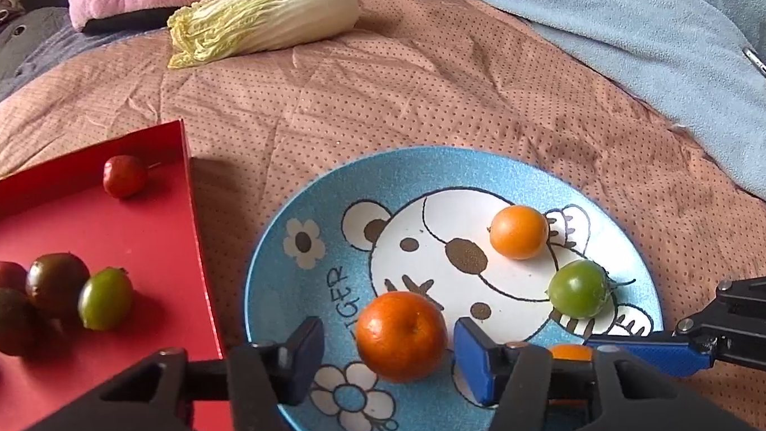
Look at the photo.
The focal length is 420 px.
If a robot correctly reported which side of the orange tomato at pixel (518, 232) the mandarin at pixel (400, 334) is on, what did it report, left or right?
Left

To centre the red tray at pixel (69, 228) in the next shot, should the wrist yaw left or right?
Left

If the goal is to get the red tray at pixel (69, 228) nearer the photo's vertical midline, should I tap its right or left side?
Left

